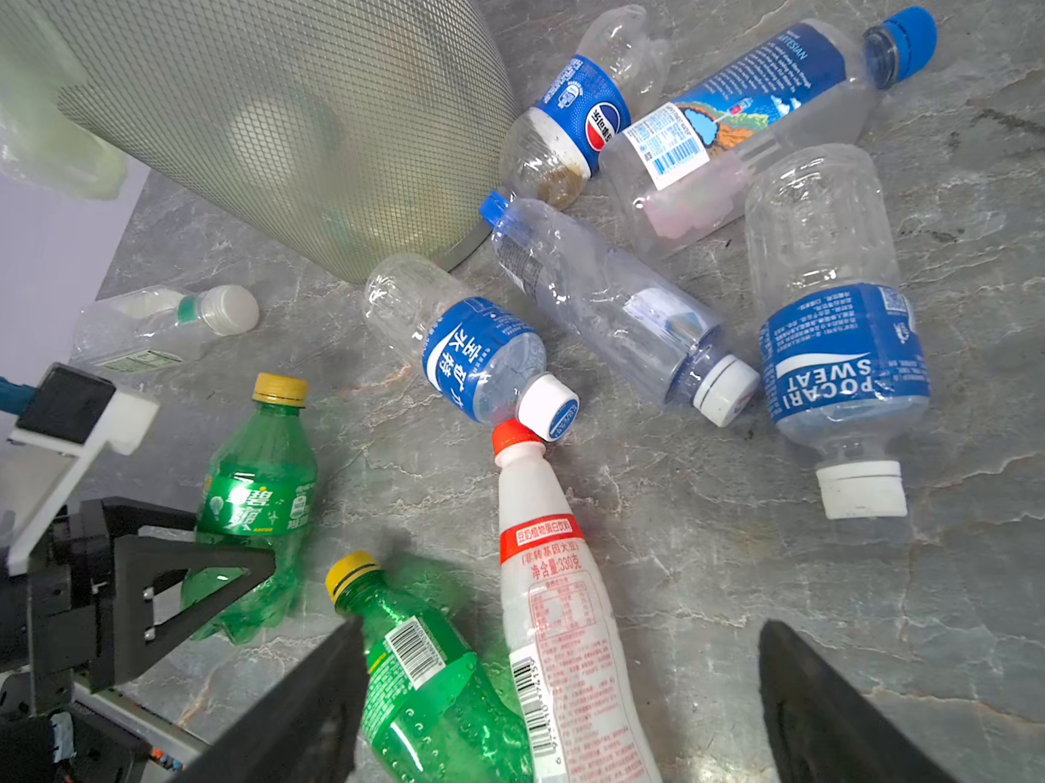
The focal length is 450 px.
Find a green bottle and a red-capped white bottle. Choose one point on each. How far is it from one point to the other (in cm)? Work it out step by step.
Green bottle: pixel (259, 486), depth ~ 28.6 cm
Red-capped white bottle: pixel (592, 756), depth ~ 18.4 cm
Offset across the image ~ 21.9 cm
Depth offset = 28.6 - 18.4 = 10.2 cm
Straight-line distance = sqrt(offset across the image**2 + depth offset**2) = sqrt(21.9**2 + 10.2**2) = 24.2 cm
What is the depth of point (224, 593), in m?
0.27
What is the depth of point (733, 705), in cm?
21.9
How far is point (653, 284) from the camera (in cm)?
24.1
